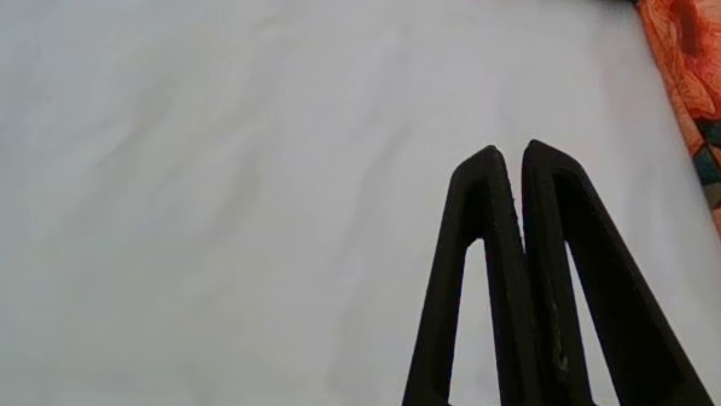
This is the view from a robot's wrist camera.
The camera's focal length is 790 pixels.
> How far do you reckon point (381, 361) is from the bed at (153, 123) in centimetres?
17 cm
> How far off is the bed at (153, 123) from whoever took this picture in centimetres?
41 cm
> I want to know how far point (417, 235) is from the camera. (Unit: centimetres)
37 cm
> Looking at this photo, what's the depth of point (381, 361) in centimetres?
34 cm
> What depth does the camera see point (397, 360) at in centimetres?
34 cm
